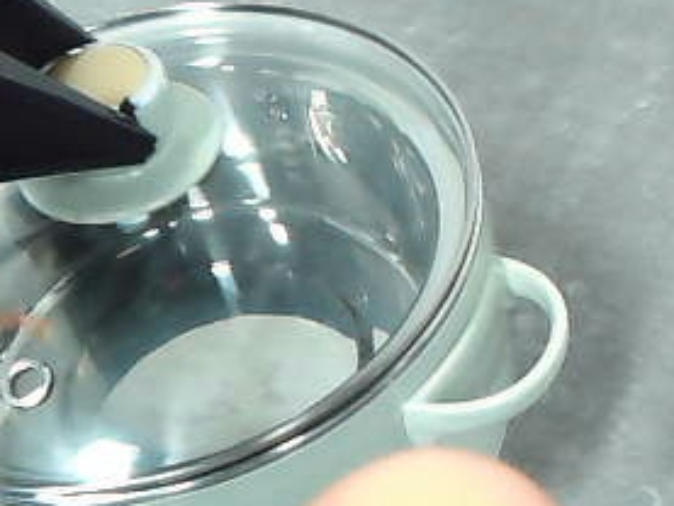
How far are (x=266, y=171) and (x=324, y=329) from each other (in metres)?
0.078

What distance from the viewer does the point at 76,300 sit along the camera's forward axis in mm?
507

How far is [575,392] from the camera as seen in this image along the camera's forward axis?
1.581ft

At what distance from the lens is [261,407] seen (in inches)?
18.90

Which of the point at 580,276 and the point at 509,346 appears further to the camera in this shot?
the point at 580,276

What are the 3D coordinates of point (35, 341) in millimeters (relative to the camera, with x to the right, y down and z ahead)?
(-133, 40, 494)

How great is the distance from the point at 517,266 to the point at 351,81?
121 mm

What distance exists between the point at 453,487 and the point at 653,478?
35.4cm

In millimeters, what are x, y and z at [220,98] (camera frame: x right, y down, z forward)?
(-48, -64, 473)

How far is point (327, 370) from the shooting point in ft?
1.605

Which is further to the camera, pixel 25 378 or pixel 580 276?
pixel 580 276

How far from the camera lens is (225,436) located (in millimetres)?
471

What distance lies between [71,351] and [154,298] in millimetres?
45

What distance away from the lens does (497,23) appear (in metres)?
0.683

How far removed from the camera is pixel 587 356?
0.494m

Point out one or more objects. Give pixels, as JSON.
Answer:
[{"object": "pot", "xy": [424, 434]}]

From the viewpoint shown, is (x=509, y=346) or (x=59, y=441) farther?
(x=59, y=441)

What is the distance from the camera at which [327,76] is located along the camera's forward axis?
1.498 ft
